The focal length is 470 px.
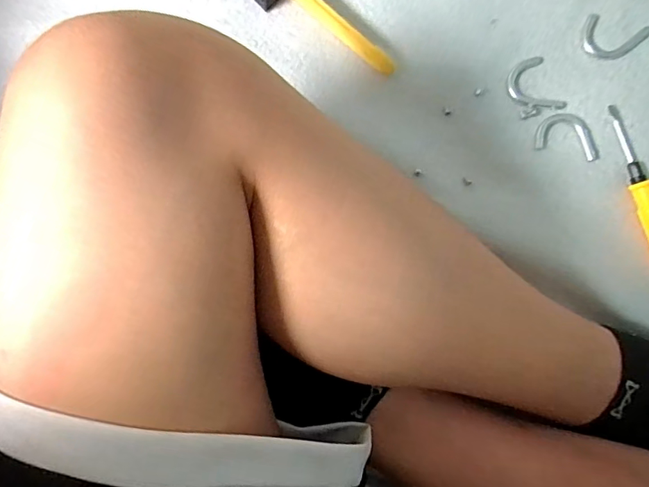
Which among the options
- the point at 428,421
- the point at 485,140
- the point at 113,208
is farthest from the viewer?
the point at 485,140

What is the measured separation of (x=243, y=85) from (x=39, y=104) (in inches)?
3.21

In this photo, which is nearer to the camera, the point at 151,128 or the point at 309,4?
the point at 151,128

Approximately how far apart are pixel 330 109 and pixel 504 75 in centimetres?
13.8

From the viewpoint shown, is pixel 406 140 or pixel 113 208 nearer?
pixel 113 208

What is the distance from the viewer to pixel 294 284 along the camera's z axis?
234 millimetres

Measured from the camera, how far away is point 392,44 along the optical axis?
0.375 metres

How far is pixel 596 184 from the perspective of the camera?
1.175 feet

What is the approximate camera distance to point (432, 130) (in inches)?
14.44

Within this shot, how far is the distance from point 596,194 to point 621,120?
0.197ft

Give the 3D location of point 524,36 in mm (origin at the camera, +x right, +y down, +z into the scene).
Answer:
(155, -161, 368)

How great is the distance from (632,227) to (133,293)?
34.7cm

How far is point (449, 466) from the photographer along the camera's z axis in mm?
299

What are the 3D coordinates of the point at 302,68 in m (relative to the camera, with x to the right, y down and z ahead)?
(-0.017, -0.138, 0.372)

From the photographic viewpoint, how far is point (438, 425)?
310mm

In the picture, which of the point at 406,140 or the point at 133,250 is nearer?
the point at 133,250

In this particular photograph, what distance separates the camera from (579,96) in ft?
1.204

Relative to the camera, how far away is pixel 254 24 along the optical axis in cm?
38.1

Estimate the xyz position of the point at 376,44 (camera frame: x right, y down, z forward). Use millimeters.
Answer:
(41, -158, 376)

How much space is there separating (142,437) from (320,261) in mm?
112

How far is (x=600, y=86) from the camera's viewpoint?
365mm

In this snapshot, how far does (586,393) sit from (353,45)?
0.984 feet

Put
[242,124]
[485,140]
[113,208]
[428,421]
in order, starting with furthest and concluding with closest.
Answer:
[485,140] > [428,421] > [242,124] > [113,208]
